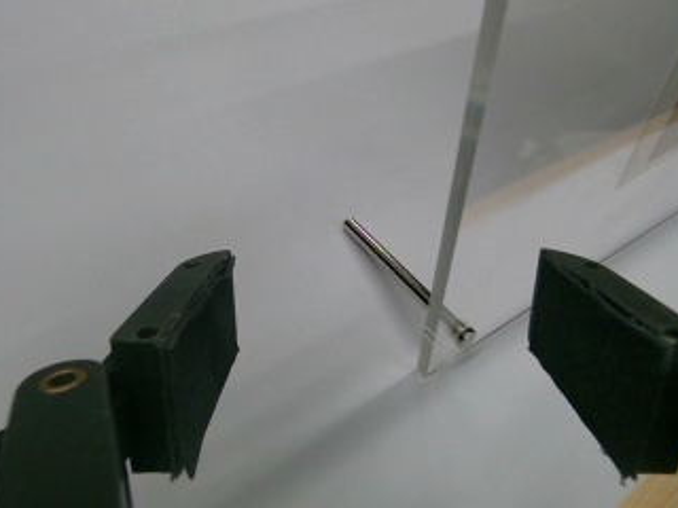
What is the direct line distance between the pin near (405, 278) and the spot at (20, 333)?

13.6cm

Which one's further back, the spot at (109, 255) or the spot at (157, 174)?

The spot at (157, 174)

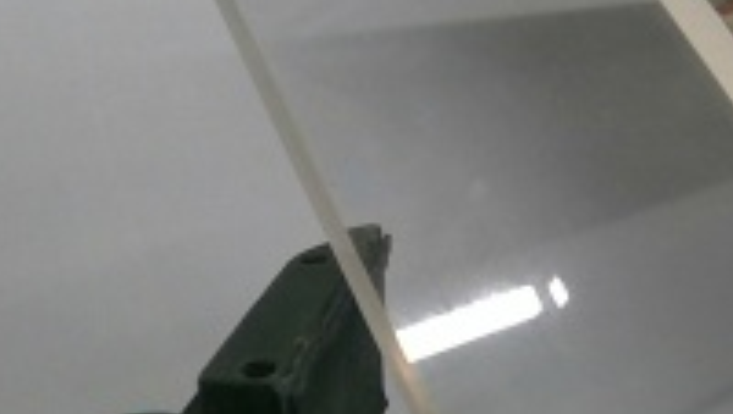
What is the direct line distance between the spot at (9, 210) and the spot at (93, 177)?

1.6cm

Which one's further back, the spot at (152, 261) or the spot at (291, 294)?

The spot at (152, 261)

